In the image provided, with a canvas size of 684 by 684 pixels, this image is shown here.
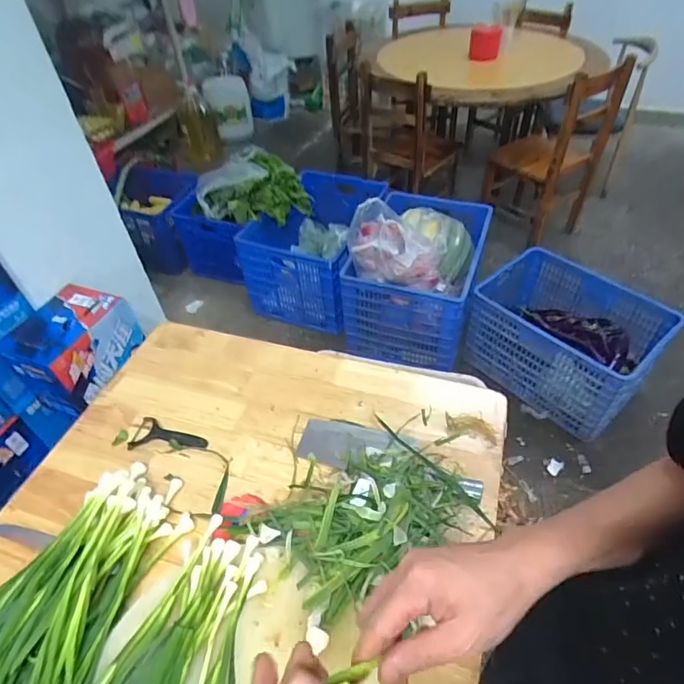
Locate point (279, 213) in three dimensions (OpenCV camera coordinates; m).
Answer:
(-0.275, -0.569, 2.064)

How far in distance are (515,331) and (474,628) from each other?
1.419 metres

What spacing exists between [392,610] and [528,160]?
7.854ft

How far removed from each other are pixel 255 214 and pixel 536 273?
3.947 feet

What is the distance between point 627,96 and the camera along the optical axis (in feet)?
7.410

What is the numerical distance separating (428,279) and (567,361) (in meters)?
0.534

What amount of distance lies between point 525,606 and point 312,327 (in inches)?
75.23

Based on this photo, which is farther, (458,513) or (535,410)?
(535,410)

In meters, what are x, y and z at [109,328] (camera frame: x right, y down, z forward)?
(-0.687, -0.039, 1.380)

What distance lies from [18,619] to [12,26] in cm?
149.2

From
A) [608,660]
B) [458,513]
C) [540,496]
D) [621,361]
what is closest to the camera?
[608,660]

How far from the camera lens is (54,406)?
146.5 centimetres

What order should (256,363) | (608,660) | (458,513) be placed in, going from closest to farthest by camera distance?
(608,660), (458,513), (256,363)

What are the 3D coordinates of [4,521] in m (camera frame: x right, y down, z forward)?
(-0.545, 0.290, 0.752)

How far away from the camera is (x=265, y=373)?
945 mm

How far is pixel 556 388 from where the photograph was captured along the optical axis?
1612 mm

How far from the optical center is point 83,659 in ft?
1.855

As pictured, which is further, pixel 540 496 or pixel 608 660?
pixel 540 496

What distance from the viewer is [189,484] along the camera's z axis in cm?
78.2

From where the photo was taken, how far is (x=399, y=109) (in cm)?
256.6

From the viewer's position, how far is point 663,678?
27.0 cm

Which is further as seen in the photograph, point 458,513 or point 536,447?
point 536,447

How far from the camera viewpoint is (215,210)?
214.1cm
